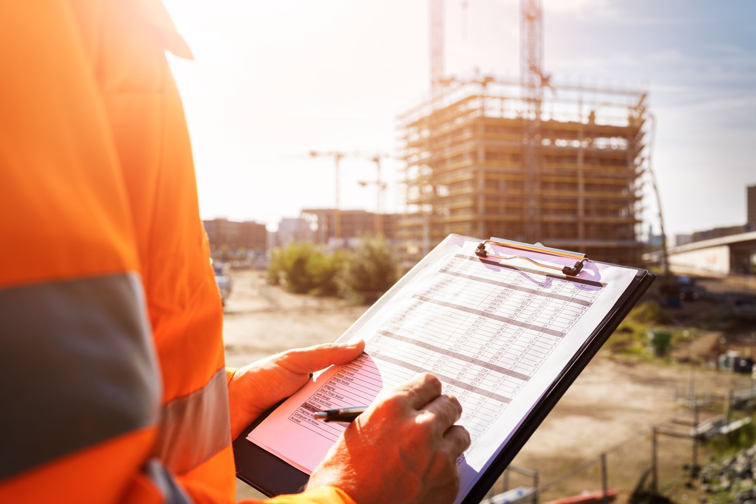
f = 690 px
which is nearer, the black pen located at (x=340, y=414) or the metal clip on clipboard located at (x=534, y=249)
Looks like the black pen.
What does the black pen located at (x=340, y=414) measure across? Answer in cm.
1.3cm or so.
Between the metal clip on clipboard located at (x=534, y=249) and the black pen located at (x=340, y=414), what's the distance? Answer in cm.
About 33.3cm, straight-line.
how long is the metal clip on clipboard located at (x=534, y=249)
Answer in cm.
Maybe 12.6cm.
